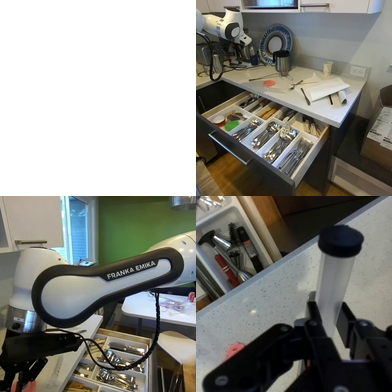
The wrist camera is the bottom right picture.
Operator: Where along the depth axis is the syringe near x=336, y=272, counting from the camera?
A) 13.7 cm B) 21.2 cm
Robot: A) 13.7 cm
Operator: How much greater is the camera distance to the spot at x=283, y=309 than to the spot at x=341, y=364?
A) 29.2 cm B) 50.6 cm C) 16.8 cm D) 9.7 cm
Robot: A) 29.2 cm
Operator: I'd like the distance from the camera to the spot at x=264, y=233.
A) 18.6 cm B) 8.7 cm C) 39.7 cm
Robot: C) 39.7 cm
